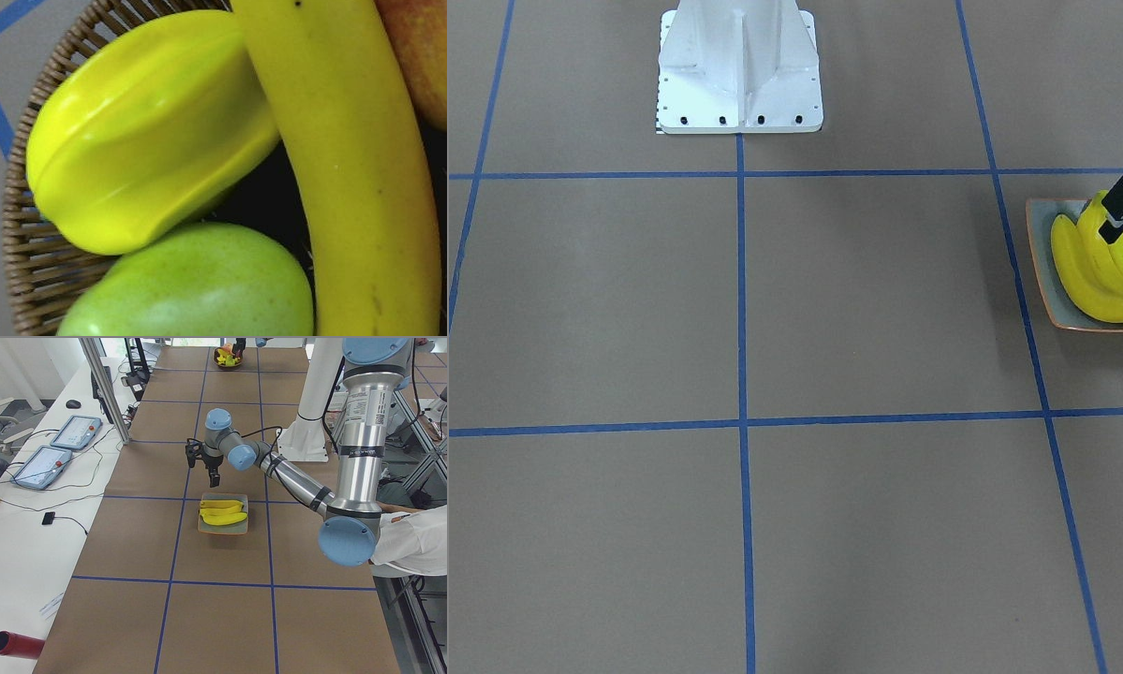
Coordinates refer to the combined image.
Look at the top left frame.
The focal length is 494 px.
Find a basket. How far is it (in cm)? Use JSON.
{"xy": [148, 9], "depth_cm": 20.0}
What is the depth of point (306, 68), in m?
0.136
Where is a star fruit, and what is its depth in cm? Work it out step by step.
Location: (142, 131)
Edge pixels: (97, 52), (200, 210)
Size in pixels = sqrt((200 - 97)**2 + (210 - 52)**2) = 189 px
Real size ~ 6.2 cm
Depth = focal length * real size / size in pixels = 494 * 6.2 / 189 = 16.2 cm
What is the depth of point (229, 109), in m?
0.157
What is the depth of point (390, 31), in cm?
15.4
